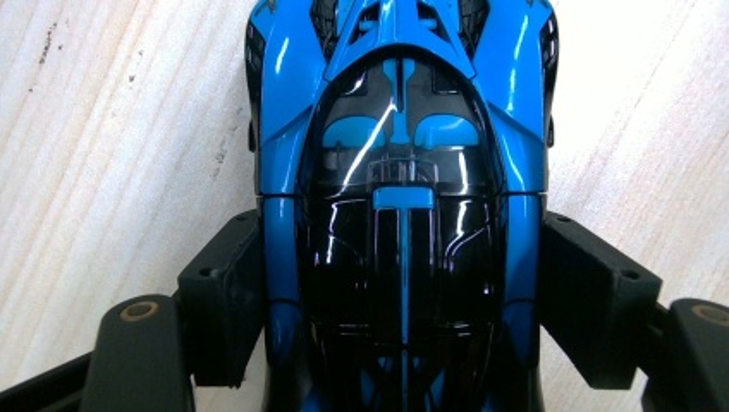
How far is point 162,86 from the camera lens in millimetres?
107

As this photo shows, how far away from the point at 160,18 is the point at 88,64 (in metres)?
0.026

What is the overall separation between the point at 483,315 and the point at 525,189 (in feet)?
0.083

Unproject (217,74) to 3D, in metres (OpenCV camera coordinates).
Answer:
(-0.042, -0.038, 0.106)

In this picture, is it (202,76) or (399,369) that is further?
(202,76)

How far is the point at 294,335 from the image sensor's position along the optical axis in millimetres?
76

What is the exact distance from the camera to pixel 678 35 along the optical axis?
9.8 cm

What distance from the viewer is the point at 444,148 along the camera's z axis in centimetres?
7.0

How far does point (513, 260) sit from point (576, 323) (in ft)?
0.054

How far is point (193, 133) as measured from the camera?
0.354 ft

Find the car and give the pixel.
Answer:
(401, 155)

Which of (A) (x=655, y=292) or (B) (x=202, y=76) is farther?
(B) (x=202, y=76)

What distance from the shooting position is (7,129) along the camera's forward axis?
11.1cm

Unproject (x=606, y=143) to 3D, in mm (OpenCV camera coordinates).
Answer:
(66, -17, 102)

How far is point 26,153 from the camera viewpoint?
0.111 metres

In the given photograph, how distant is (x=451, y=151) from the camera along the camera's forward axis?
0.070 meters

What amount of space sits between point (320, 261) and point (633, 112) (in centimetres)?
9.4
